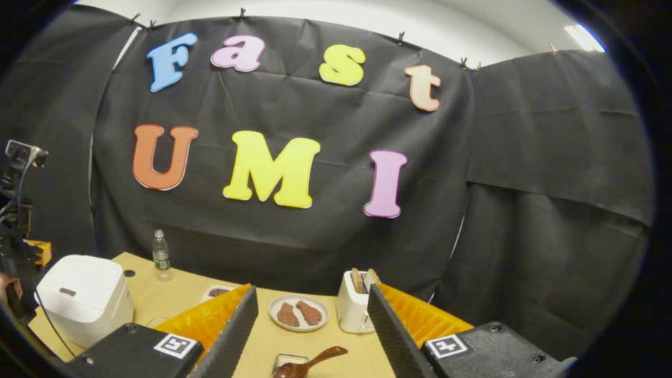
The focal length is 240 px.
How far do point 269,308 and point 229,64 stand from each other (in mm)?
1137

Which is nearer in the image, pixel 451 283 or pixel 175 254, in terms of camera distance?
pixel 175 254

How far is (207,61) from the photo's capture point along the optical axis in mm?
780

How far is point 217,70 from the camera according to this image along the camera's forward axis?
0.806 m

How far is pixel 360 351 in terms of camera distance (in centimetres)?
51.6

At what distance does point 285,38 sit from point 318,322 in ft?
4.470

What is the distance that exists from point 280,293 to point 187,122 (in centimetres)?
88.2

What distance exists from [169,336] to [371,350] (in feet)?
2.266

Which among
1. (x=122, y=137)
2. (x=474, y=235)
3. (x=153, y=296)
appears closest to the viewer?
(x=153, y=296)

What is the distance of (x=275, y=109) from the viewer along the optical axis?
0.891 m

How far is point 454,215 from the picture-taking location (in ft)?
3.473

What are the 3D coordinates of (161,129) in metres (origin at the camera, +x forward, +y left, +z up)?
(0.740, 0.729, 0.304)

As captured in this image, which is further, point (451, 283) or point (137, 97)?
point (451, 283)

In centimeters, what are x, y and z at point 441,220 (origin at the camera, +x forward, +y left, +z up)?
(104.4, -52.2, -17.0)

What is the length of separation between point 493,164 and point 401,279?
77.9cm

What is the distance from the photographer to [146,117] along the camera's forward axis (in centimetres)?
70.1

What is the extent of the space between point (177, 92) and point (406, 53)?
1.177m

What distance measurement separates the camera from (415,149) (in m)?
1.002

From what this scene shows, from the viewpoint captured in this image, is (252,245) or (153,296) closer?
(153,296)

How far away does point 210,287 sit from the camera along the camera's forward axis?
70.1 cm

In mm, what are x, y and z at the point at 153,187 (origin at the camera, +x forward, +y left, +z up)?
(747, 763, 20)

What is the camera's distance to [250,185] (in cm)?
88.6

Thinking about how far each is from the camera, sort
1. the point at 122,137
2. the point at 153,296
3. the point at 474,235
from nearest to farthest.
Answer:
the point at 153,296 < the point at 122,137 < the point at 474,235
